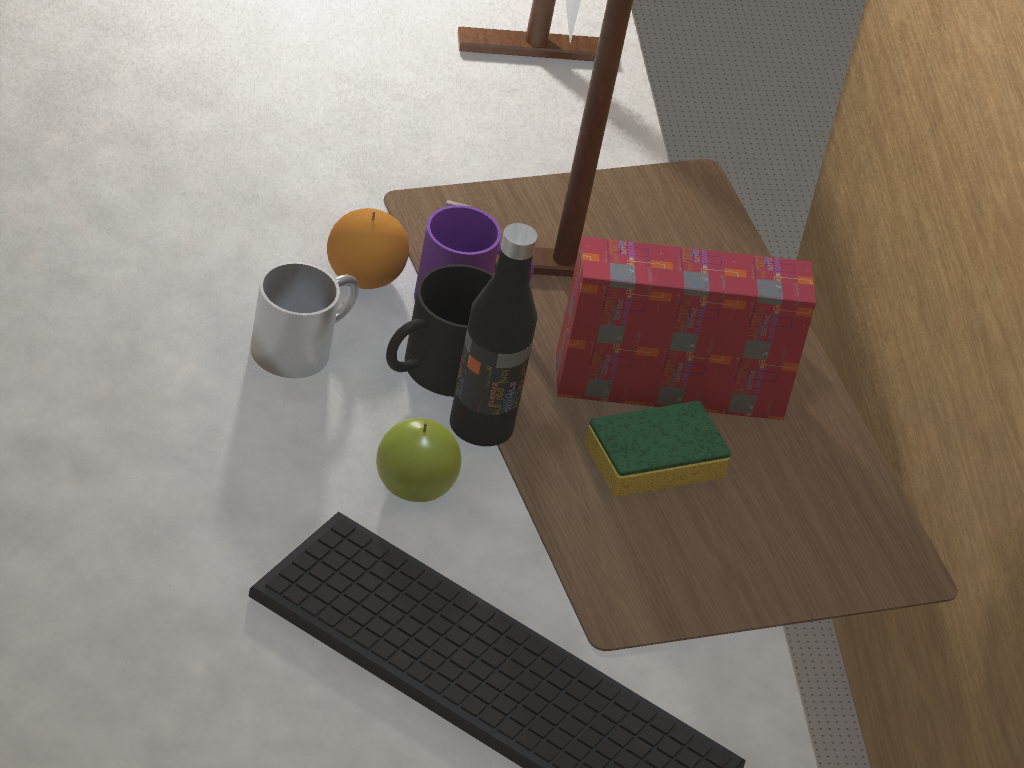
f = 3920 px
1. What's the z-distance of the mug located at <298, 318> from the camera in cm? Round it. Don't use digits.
three hundred fifty-six centimetres
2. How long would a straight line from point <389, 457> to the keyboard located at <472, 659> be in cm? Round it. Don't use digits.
twenty-two centimetres
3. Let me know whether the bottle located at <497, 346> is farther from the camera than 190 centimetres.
yes
